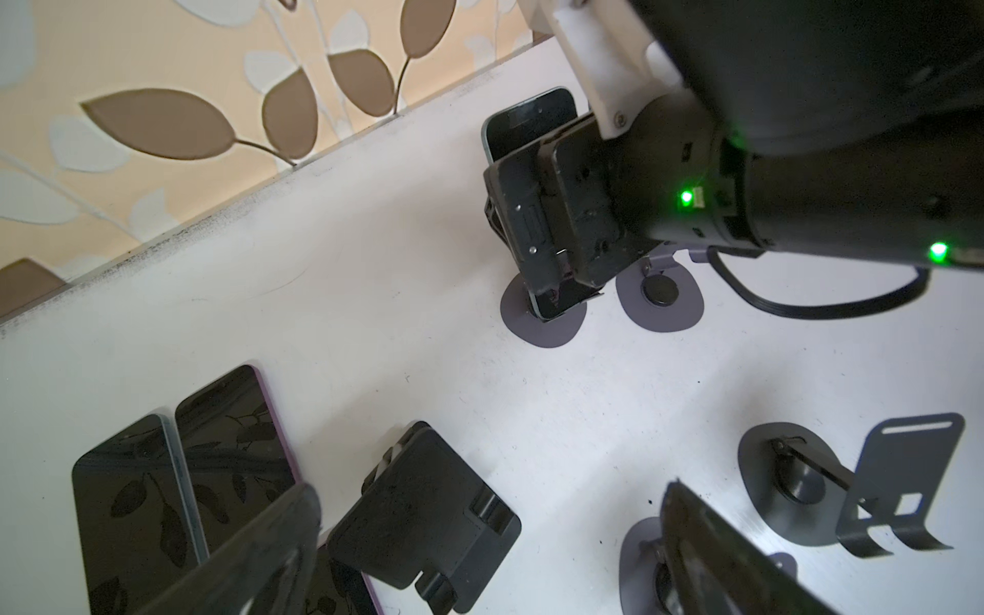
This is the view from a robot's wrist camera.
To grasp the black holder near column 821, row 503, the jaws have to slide right.
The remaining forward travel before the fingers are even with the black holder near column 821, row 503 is 10.6 cm.
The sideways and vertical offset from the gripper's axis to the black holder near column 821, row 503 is 25.1 cm right and 15.4 cm down.
